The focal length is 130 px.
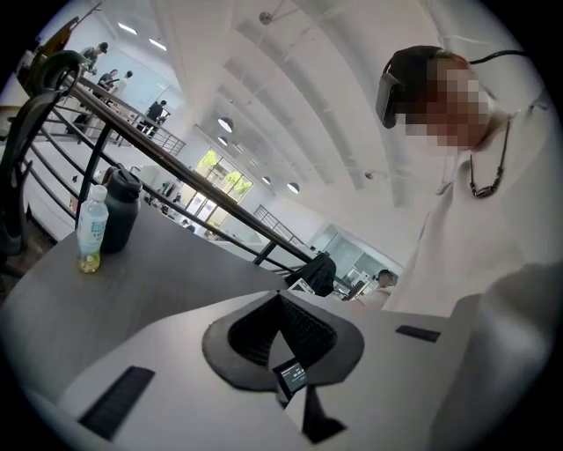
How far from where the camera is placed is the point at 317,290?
1184 mm

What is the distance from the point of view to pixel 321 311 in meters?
0.069

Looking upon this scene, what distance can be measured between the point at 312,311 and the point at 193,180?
0.820 meters

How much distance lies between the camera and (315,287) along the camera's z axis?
1148mm

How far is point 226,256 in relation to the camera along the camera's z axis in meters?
0.745

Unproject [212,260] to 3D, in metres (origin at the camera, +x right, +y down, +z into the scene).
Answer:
(-0.341, 0.178, 0.610)

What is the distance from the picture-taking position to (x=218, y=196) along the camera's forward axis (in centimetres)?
74.4

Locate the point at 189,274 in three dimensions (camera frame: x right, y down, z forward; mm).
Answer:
(-342, 186, 424)

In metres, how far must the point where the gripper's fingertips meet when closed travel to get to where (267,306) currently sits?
0.031

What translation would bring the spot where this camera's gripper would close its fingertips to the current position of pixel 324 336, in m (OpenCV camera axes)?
(0.015, 0.005, -0.054)

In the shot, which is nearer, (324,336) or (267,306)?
(324,336)

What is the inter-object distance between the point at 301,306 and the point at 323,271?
1.239 m

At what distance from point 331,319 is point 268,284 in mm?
847

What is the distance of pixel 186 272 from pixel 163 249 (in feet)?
0.416

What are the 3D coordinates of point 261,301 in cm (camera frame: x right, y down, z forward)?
(-1.3, 5.2, 8.2)

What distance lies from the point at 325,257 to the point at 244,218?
33.12 inches

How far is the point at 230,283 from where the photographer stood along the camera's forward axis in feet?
1.865

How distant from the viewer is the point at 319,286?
120.3cm

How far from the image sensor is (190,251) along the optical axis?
53.1 centimetres

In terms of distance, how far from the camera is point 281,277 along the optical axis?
1119 mm

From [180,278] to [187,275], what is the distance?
0.126 ft
